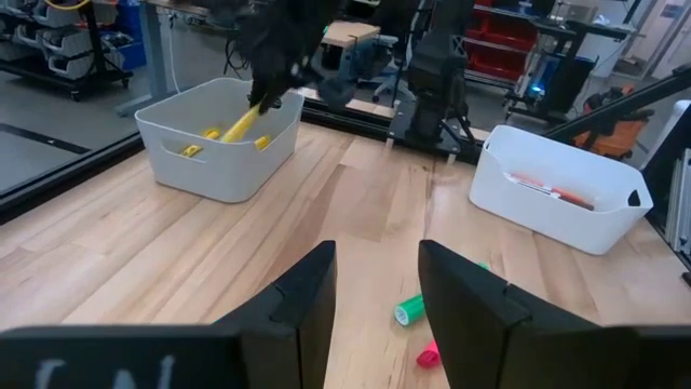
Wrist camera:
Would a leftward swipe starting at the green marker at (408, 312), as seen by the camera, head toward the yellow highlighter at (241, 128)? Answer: Yes
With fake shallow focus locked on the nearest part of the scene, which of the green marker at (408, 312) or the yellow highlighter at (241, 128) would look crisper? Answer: The green marker
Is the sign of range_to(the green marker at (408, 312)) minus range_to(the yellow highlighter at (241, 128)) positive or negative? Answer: Negative
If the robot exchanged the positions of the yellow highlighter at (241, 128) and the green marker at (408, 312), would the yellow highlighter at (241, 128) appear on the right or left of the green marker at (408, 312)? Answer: Right
